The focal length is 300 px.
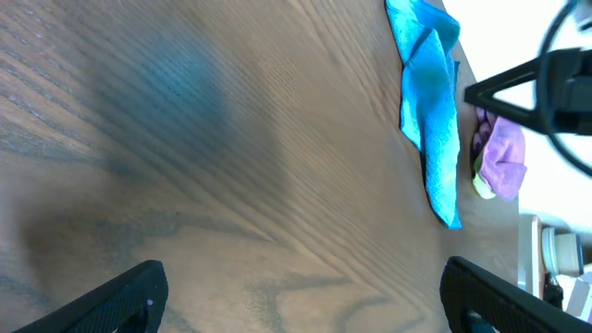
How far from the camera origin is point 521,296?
0.216 feet

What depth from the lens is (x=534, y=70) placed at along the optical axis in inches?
9.73

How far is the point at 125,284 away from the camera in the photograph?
7.9 centimetres

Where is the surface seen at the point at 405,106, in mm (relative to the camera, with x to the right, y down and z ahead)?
(139, -79, 391)

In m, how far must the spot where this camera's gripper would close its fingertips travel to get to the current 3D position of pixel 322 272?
0.180

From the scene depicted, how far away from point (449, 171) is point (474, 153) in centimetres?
23.5

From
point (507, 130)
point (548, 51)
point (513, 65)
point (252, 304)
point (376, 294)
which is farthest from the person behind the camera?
point (513, 65)

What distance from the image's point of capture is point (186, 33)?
187mm

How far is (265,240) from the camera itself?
221 millimetres

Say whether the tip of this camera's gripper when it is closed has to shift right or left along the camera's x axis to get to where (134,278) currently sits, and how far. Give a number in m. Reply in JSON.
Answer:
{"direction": "left", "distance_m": 0.045}

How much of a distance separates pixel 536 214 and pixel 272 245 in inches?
53.19

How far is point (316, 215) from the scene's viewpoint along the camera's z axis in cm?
26.2

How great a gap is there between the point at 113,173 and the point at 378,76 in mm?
297

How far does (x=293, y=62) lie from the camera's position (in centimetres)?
25.4

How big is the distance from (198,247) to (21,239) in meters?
0.083

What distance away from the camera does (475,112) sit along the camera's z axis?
63.4 cm

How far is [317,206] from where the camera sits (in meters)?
0.264

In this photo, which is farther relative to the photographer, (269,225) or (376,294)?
(376,294)

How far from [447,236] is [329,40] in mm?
366

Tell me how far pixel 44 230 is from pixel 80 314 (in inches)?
3.74

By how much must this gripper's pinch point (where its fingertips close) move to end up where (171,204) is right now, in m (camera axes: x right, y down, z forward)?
(-0.073, -0.012, 0.079)

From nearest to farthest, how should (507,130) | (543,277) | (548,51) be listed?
(548,51), (507,130), (543,277)

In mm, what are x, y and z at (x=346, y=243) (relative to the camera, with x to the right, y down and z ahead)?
(46, 74, 290)

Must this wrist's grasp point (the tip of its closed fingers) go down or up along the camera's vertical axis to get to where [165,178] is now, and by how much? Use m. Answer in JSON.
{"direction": "up", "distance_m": 0.027}

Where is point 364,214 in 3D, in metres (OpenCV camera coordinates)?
(0.069, 0.049, 0.316)

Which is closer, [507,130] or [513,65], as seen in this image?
[507,130]

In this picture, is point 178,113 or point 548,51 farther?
point 548,51
